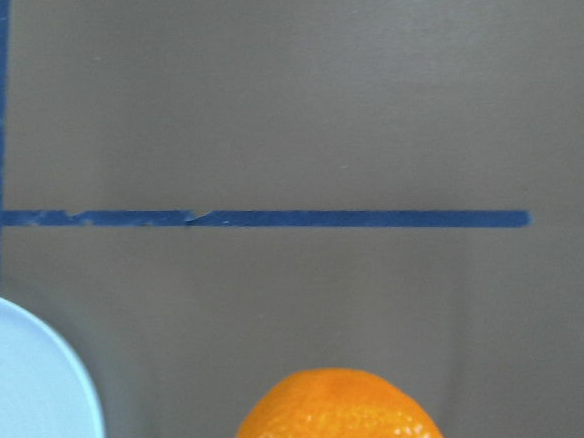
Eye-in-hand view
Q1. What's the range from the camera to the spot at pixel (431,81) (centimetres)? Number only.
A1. 27.5

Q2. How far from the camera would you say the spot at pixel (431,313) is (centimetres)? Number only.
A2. 26.6

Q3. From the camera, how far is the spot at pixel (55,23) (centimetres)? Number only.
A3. 30.0

